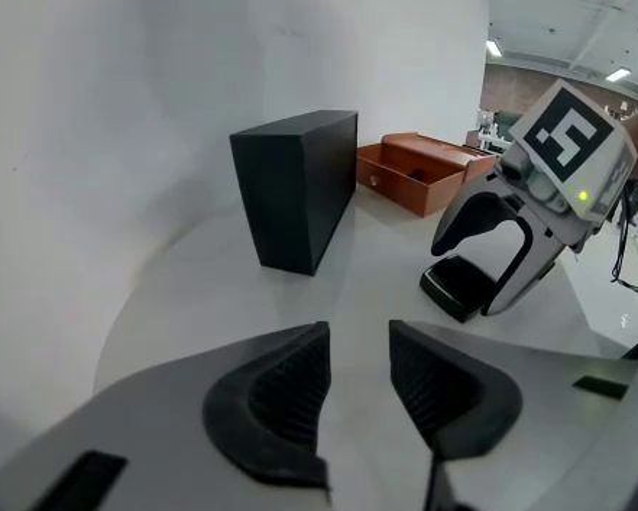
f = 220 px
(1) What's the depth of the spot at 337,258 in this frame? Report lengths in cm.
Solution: Depth: 27 centimetres.
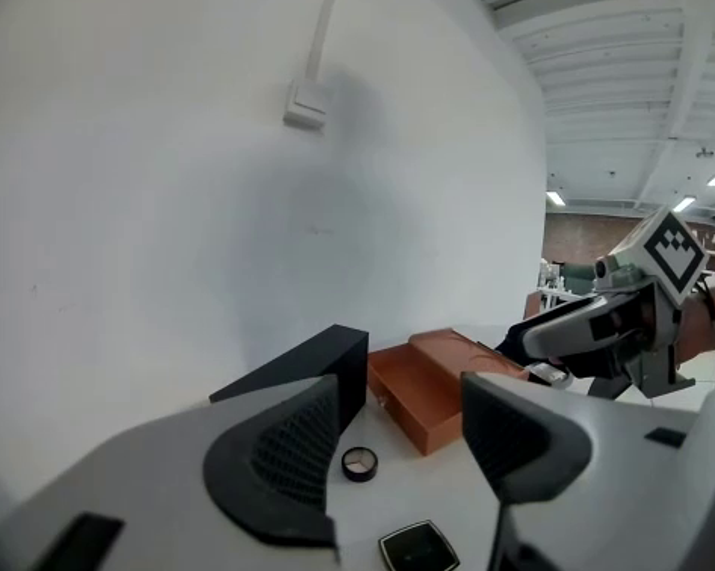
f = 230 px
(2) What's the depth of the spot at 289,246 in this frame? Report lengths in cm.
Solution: Depth: 46 centimetres.
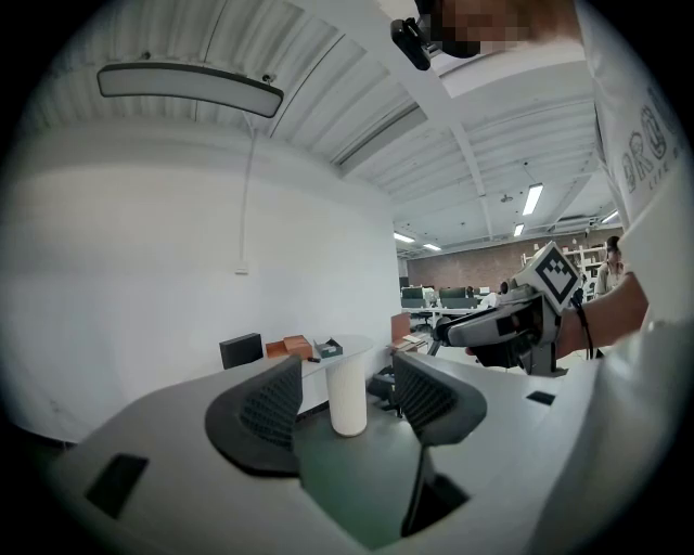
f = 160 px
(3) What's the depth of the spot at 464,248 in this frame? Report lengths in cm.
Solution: Depth: 436 centimetres.
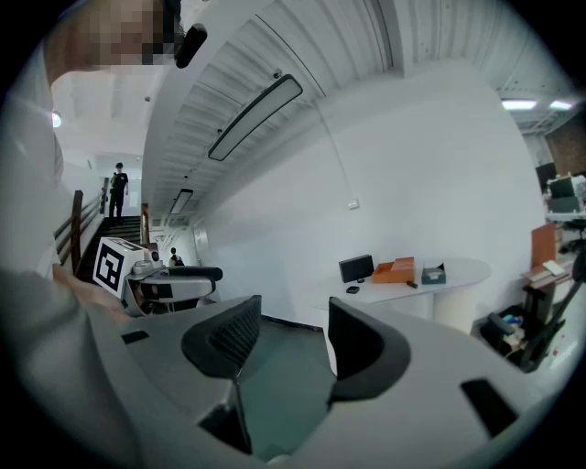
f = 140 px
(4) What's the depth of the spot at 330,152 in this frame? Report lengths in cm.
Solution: Depth: 122 centimetres.
